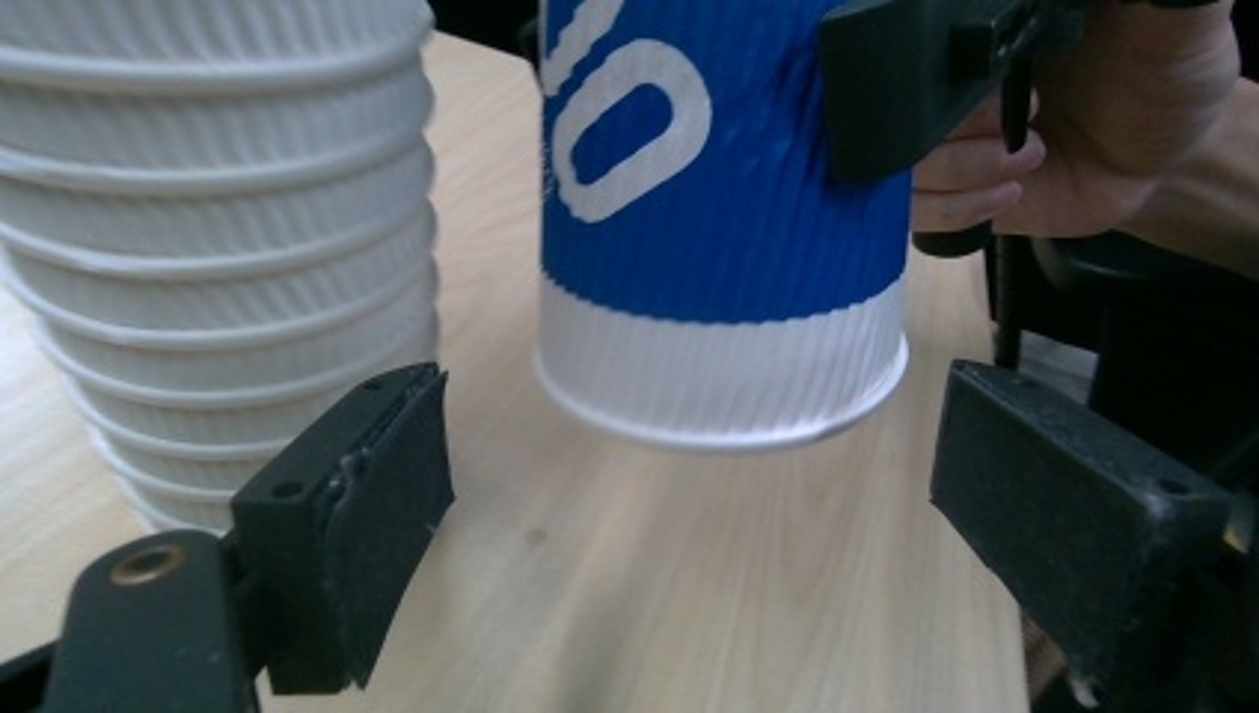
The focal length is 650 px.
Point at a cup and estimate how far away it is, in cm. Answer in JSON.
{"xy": [723, 337], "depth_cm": 10.2}
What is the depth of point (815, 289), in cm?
10.0
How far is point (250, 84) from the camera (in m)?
0.089
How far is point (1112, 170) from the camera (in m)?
0.186
